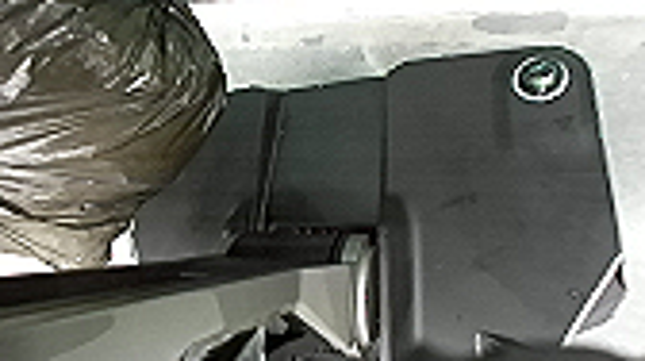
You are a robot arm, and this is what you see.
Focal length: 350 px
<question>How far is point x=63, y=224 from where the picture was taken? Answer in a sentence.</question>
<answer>The camera sees point x=63, y=224 at a depth of 31 centimetres.</answer>
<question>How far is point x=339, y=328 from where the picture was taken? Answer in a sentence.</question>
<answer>The camera sees point x=339, y=328 at a depth of 31 centimetres.</answer>
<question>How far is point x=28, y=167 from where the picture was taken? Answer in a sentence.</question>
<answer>The camera sees point x=28, y=167 at a depth of 26 centimetres.</answer>
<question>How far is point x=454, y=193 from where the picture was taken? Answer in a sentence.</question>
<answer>The camera sees point x=454, y=193 at a depth of 39 centimetres.</answer>
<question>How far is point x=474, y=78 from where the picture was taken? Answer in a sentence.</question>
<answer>The camera sees point x=474, y=78 at a depth of 42 centimetres.</answer>
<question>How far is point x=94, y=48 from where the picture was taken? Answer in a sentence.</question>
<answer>The camera sees point x=94, y=48 at a depth of 25 centimetres.</answer>
